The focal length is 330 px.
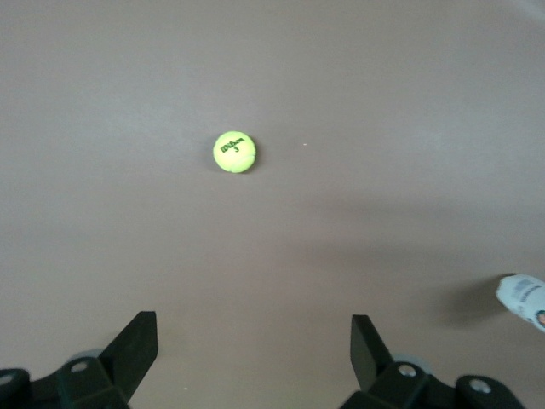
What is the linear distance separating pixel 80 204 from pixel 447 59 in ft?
2.308

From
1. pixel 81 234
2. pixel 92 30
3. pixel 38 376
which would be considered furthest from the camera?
pixel 38 376

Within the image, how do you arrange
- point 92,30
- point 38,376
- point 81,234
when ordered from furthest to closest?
point 38,376 → point 81,234 → point 92,30

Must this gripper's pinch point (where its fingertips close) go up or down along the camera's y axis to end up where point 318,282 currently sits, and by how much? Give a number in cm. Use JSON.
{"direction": "down", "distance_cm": 7.8}

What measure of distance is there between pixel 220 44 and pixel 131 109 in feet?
0.628

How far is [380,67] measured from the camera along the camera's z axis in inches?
22.39

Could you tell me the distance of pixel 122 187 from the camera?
0.597 meters

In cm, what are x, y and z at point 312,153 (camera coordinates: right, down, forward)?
(6.7, -9.7, 59.0)

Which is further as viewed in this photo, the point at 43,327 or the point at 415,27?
the point at 43,327

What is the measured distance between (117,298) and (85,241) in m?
0.123

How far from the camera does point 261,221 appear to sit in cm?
60.7

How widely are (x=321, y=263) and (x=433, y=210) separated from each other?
228mm

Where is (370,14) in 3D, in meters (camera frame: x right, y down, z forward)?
(0.161, -0.328, 0.557)

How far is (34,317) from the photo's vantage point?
632 millimetres

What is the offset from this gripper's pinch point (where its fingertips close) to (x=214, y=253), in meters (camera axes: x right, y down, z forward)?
(-0.103, 0.022, 0.451)

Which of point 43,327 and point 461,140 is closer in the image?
point 461,140

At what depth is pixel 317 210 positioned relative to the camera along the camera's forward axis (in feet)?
1.982

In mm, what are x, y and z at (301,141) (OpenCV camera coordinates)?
(47, -119, 586)

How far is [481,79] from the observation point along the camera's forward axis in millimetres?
572

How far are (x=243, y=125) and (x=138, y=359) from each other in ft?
1.625

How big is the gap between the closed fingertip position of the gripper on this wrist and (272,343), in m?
0.517

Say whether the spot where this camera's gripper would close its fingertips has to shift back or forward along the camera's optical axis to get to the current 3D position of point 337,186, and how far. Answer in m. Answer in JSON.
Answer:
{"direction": "forward", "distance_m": 0.434}

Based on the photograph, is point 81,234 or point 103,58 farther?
point 81,234

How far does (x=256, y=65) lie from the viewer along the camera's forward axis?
56.8cm

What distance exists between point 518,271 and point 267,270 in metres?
0.476

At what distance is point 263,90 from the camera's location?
574 mm

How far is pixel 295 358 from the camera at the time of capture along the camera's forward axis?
0.645 m
